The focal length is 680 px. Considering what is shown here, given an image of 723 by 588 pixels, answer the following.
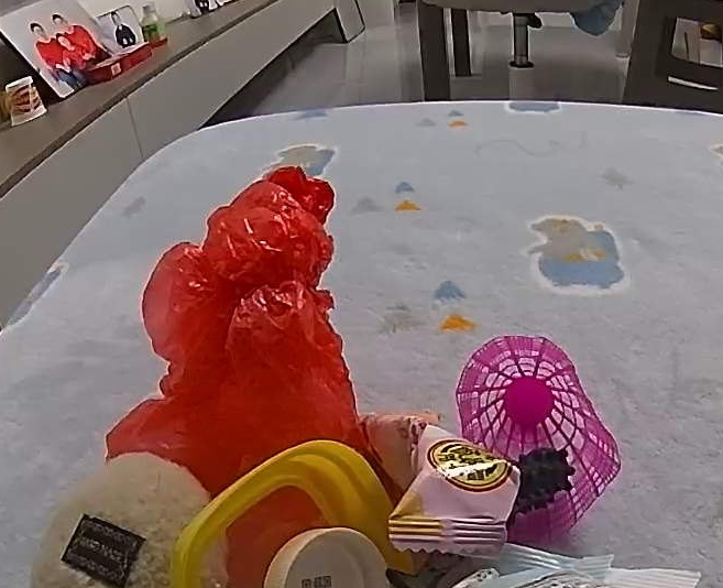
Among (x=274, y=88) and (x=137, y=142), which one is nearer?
(x=137, y=142)

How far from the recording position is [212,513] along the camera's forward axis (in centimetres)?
16.0

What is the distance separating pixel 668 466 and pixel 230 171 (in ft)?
1.350

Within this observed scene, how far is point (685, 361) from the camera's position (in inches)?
11.23

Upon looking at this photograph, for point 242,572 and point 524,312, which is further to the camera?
point 524,312

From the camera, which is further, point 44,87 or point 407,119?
point 44,87

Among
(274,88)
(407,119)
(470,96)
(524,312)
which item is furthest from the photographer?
(274,88)

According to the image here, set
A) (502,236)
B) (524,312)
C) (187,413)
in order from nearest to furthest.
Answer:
(187,413) < (524,312) < (502,236)

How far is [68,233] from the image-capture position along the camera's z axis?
1022 mm

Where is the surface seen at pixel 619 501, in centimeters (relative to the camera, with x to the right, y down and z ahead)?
(9.3, 7.2, 22.3)

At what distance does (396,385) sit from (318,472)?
0.112 metres

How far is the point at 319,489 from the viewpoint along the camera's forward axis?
18.6 centimetres

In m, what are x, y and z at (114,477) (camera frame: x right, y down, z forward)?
(-0.078, 0.054, 0.196)

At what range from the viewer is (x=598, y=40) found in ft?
10.184

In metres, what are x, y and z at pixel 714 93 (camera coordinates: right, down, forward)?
(0.834, -0.549, 1.465)

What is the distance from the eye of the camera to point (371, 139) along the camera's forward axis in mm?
557

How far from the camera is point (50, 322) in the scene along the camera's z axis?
1.259ft

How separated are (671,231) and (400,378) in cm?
21.3

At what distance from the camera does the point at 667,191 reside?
440 mm

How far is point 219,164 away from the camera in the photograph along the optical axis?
1.823 ft

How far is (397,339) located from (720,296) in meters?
0.175

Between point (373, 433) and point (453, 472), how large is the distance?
6.0 cm

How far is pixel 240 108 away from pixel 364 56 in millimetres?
958
